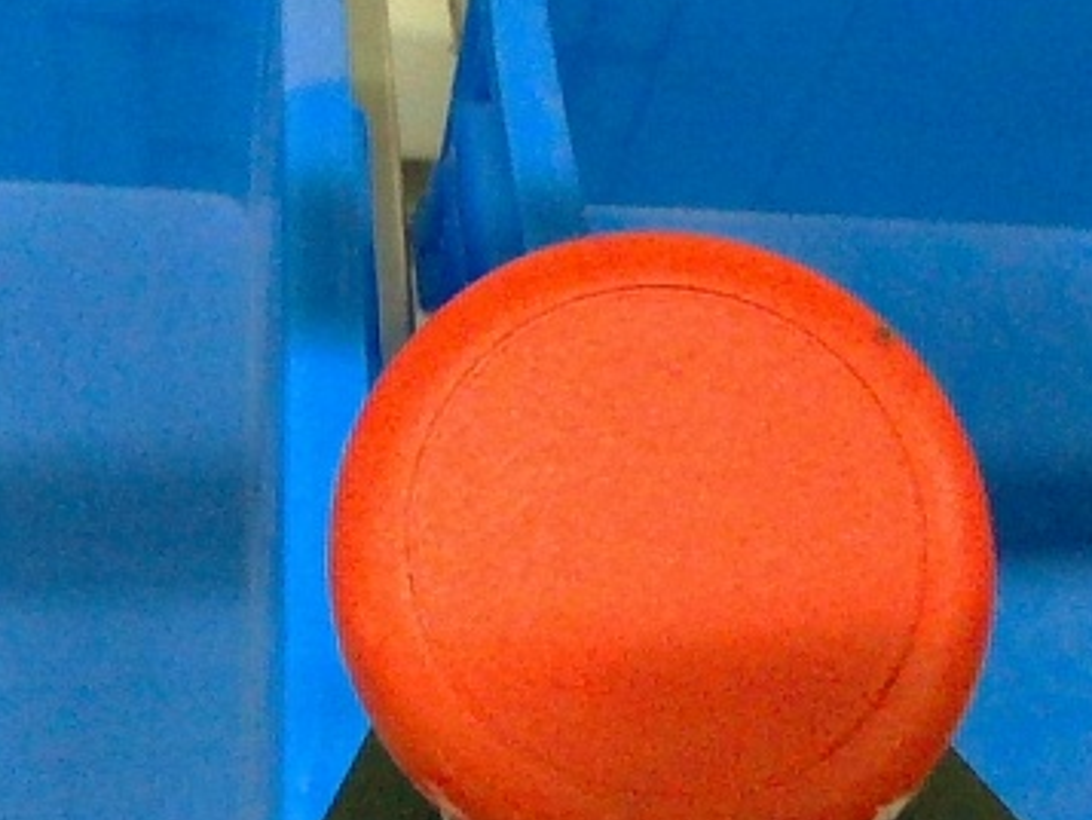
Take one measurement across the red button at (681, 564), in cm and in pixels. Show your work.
True size ≈ 3.6 cm
Opposite edges: (331, 564), (995, 564)
Size in pixels = 995 - 331 = 664 px
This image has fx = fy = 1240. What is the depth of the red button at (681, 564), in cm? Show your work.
Depth = focal length * true size / size in pixels = 1240 * 3.6 / 664 = 6.7 cm
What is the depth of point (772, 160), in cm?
48.6
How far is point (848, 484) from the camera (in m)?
0.07
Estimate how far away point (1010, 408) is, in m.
0.49
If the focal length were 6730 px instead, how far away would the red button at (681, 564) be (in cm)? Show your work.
Depth = focal length * true size / size in pixels = 6730 * 3.6 / 664 = 36.5 cm
